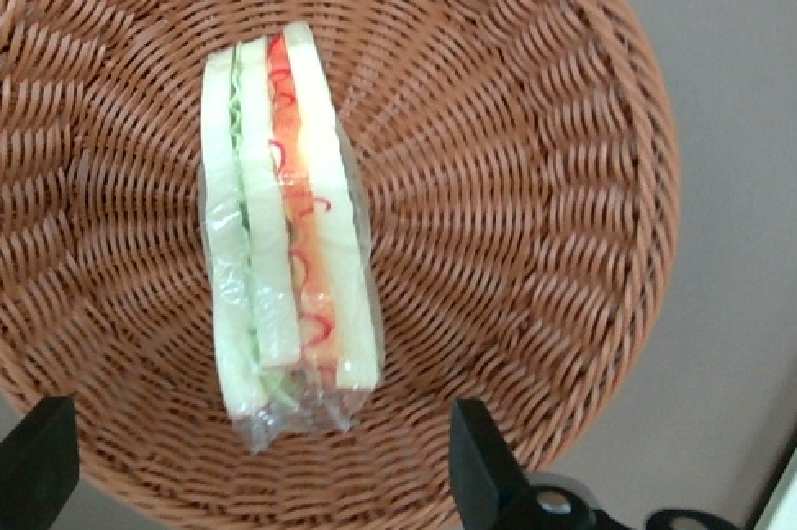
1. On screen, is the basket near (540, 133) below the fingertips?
no
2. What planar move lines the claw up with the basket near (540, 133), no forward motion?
113 mm to the right, 64 mm up
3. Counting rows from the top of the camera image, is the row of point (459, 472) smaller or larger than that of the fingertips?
larger
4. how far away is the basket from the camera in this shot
281 mm
